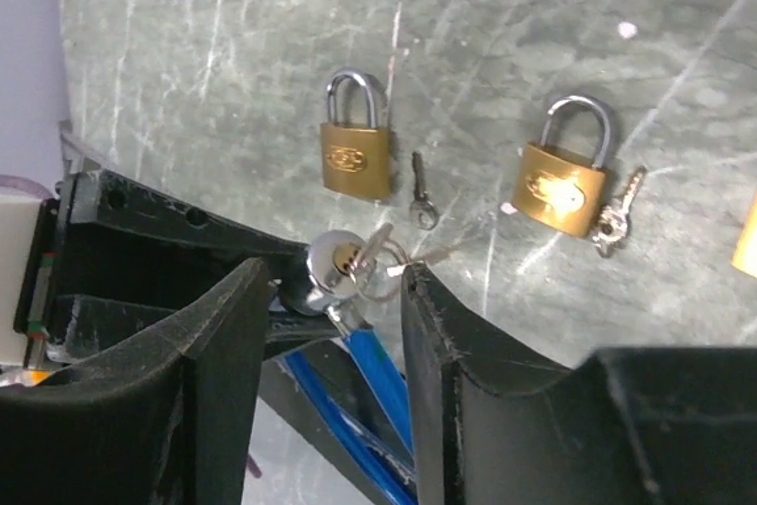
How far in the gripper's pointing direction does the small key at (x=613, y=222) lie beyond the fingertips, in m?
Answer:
Looks like 0.065 m.
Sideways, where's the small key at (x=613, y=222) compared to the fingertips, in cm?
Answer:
Roughly 11.2 cm right.
